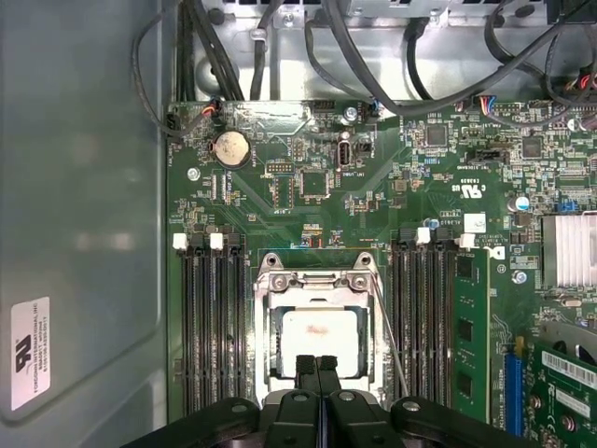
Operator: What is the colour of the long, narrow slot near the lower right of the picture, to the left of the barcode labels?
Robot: The slot is blue.
Operator: How far does the surface at (449, 356) sit from the surface at (395, 49), in cm? Roughly is fine.
Robot: ~19 cm.
Operator: Checking: how far is the green board at (280, 187) from my camera right now, in cm? Roughly is fine.
Robot: ~22 cm.
Operator: Can you measure the green board at (280, 187) to the metal cover at (273, 327), in cm? Roughly is fine.
Robot: ~8 cm.
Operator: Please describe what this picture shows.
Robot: The picture shows a view from above of a computer motherboard inside a metal chassis, with a black gripper reaching towards the processor socket.
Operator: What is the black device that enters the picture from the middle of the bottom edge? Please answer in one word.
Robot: Gripper
Operator: the depth at the metal cover at (273, 327), in cm? Roughly is fine.
Robot: ~22 cm.
